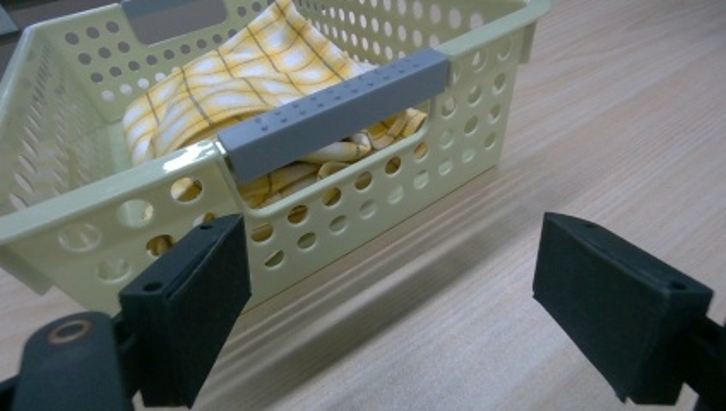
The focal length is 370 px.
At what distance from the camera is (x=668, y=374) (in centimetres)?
6.4

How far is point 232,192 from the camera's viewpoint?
0.11 m

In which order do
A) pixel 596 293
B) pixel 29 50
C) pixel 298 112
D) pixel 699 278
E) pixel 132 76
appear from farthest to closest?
pixel 132 76 > pixel 29 50 > pixel 699 278 > pixel 298 112 > pixel 596 293

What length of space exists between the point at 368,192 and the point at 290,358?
0.234ft

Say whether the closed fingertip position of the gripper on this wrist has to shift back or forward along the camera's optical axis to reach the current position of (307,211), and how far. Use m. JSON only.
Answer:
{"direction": "forward", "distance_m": 0.030}

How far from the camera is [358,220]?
161 mm

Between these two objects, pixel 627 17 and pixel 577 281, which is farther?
pixel 627 17

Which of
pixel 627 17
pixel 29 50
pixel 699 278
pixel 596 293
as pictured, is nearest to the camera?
pixel 596 293

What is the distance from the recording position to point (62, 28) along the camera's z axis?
27.8 cm

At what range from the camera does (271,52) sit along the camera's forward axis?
0.27 meters

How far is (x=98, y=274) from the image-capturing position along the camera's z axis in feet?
0.36

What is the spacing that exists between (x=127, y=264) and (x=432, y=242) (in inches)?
4.69

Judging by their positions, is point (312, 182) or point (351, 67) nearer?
point (312, 182)

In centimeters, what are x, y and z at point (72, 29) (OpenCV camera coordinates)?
(-22.2, -13.5, 28.2)

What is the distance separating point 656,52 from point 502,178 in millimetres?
201

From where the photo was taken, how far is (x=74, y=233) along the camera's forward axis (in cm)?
10.3

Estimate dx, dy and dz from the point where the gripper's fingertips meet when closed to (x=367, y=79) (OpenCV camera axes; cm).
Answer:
(-0.8, -4.7, 0.2)

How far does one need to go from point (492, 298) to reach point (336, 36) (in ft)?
0.80

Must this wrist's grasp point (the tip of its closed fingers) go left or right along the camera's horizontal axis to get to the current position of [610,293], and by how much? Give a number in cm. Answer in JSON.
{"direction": "right", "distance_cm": 3.8}

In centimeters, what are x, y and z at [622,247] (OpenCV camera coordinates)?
(5.2, 0.8, 7.4)

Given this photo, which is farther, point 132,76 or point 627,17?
point 627,17

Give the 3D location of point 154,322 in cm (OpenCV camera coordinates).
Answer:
(-3.5, 2.0, 6.3)

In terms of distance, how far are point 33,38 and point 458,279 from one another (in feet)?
1.04

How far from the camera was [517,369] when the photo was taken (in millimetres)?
125

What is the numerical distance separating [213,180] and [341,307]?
7.4cm

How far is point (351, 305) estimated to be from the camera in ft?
0.50

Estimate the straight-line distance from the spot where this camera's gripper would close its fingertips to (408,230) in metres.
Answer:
0.07
